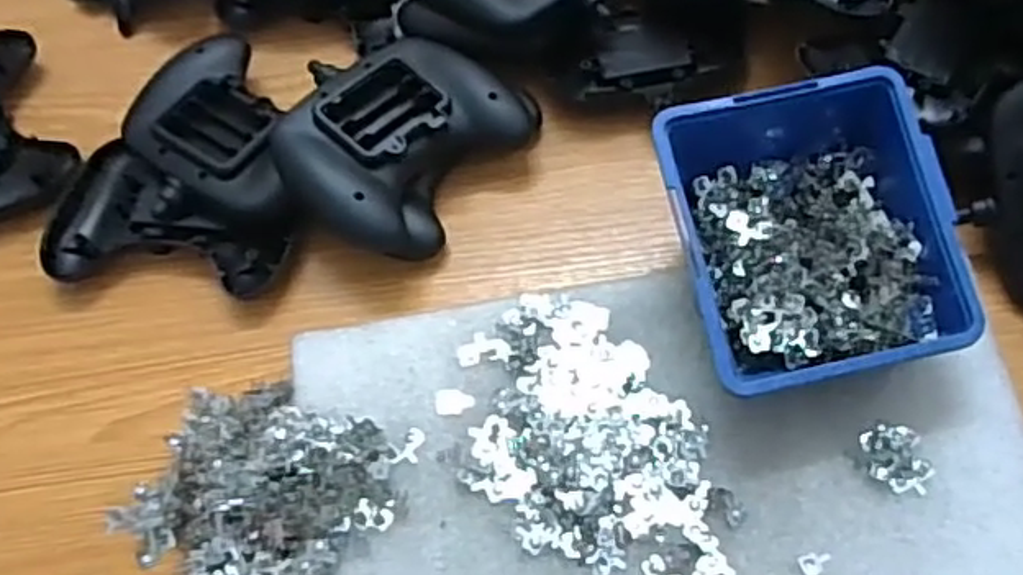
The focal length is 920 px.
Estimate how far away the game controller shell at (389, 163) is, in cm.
47.9
